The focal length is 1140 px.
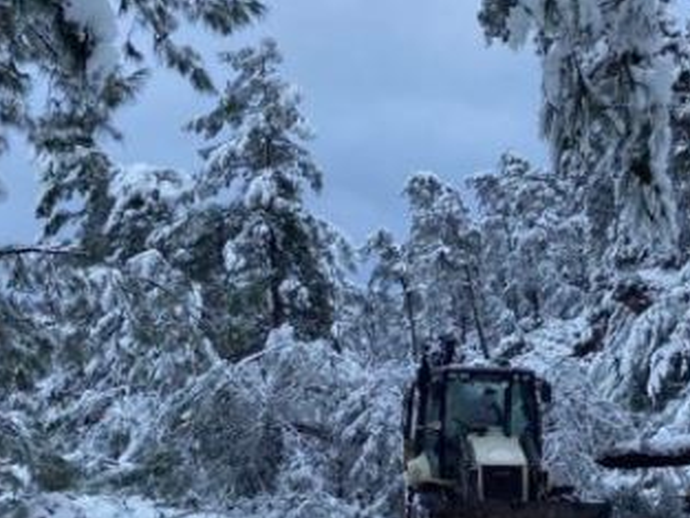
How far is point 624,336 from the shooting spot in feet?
68.4

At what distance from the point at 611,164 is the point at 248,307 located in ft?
60.2

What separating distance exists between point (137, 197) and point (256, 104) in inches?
141

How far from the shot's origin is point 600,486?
56.3 feet

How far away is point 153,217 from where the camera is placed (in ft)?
88.0

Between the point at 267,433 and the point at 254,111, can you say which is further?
the point at 254,111

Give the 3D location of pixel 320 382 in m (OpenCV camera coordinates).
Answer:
(-0.42, 2.26, 20.79)

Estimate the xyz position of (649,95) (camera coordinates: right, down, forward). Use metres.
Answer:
(1.05, -0.56, 3.86)

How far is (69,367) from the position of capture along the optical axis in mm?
8858

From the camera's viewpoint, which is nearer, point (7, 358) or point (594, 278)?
point (7, 358)

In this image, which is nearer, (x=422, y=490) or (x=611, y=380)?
(x=422, y=490)

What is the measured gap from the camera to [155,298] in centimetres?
876

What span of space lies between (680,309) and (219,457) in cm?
858

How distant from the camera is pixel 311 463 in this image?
20.6 meters

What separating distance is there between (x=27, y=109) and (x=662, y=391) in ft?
46.1

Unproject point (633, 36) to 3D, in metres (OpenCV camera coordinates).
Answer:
(0.99, -0.76, 3.86)

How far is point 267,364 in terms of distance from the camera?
20785 mm

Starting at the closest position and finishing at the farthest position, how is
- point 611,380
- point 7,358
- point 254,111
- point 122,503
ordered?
point 7,358 → point 122,503 → point 611,380 → point 254,111

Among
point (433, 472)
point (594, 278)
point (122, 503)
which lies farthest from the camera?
point (594, 278)

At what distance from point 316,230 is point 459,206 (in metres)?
27.4

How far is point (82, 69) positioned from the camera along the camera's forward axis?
4022 millimetres

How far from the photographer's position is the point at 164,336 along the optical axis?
8865mm

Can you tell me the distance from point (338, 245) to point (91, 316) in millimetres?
17311
